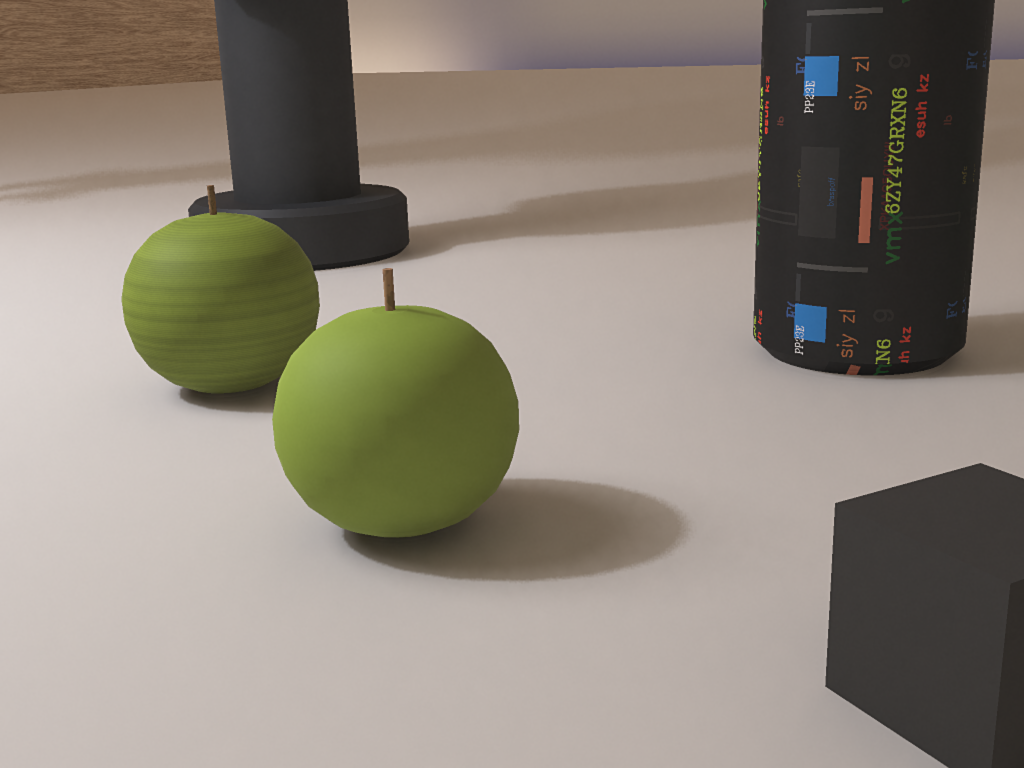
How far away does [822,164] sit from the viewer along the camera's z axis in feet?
1.278

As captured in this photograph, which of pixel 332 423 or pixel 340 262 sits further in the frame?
pixel 340 262

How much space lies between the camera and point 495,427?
0.270 m

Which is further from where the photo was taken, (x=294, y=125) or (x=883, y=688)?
(x=294, y=125)

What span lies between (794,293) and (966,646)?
9.45 inches

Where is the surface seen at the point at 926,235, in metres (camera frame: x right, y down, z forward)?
(0.142, -0.051, 0.390)

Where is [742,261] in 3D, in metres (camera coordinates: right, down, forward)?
(0.126, -0.067, 0.623)

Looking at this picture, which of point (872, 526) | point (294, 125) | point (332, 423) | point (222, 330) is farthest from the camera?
point (294, 125)

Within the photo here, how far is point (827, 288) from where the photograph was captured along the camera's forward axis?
400mm

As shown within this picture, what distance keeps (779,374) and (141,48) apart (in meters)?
4.776

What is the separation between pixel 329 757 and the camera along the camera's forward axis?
199 mm

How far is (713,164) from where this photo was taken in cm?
109.9

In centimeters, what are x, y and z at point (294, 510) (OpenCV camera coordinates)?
(-5.8, 3.4, 30.6)

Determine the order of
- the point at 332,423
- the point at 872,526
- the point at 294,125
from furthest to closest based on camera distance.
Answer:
the point at 294,125, the point at 332,423, the point at 872,526

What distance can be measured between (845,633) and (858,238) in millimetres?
214

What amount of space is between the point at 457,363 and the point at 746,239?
0.459 m

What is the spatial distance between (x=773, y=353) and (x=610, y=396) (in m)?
0.074

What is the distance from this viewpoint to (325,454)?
261 millimetres

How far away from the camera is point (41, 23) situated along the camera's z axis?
13.946 ft

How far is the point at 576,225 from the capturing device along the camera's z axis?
2.503 ft

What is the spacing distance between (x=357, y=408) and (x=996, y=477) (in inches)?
5.26

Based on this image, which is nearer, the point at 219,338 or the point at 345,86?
the point at 219,338

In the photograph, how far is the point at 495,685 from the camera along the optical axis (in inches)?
8.64
